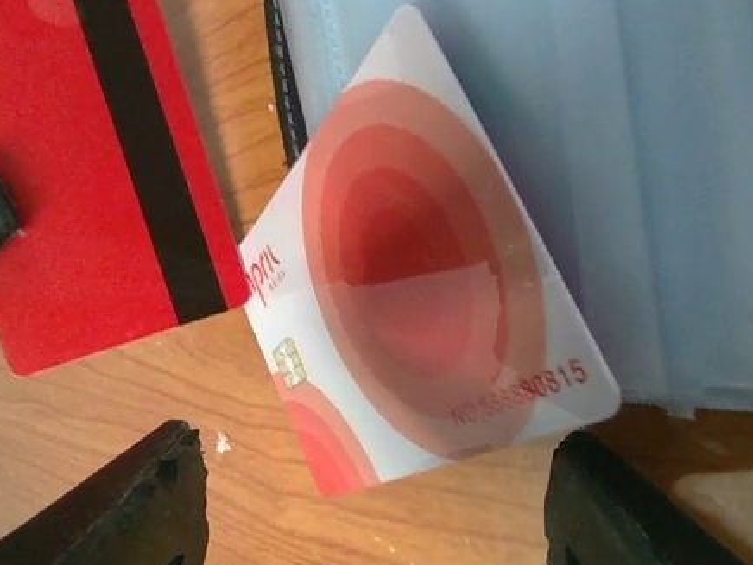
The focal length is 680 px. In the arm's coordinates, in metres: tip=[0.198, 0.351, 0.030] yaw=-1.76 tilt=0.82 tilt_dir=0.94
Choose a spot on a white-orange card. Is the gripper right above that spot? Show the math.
White-orange card: pixel (422, 334)
Spot straight below the gripper: (425, 437)
Gap right in the image ≈ 0.001 m
Gap up in the image ≈ 0.017 m
Image right, in the arm's axes = (cos(yaw), sin(yaw)) = (cos(-1.76), sin(-1.76)) = (-0.188, -0.982)
Image up, in the arm's axes = (-sin(yaw), cos(yaw)) = (0.982, -0.188)
Move = gap right × image right + gap up × image up = 0.001 × (-0.188, -0.982) + 0.017 × (0.982, -0.188) = (0.017, -0.004) m
Target = tip + move = (0.198, 0.351) + (0.017, -0.004) = (0.215, 0.347) m
Distance to move = √(0.017² + (-0.004)²) = 0.017 m
Lined up (within 0.02 m)? 0.017 < 0.02, so yes
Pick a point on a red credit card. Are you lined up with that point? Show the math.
Red credit card: pixel (38, 54)
Spot straight below the gripper: (425, 437)
Gap right in the image ≈ -0.088 m
Gap up in the image ≈ 0.062 m
Image right, in the arm's axes = (cos(yaw), sin(yaw)) = (cos(-1.76), sin(-1.76)) = (-0.188, -0.982)
Image up, in the arm's axes = (-sin(yaw), cos(yaw)) = (0.982, -0.188)
Move = gap right × image right + gap up × image up = -0.088 × (-0.188, -0.982) + 0.062 × (0.982, -0.188) = (0.077, 0.075) m
Target = tip + move = (0.198, 0.351) + (0.077, 0.075) = (0.275, 0.426) m
Distance to move = √(0.077² + 0.075²) = 0.107 m
Lined up (within 0.02 m)? 0.107 ≥ 0.02, so no
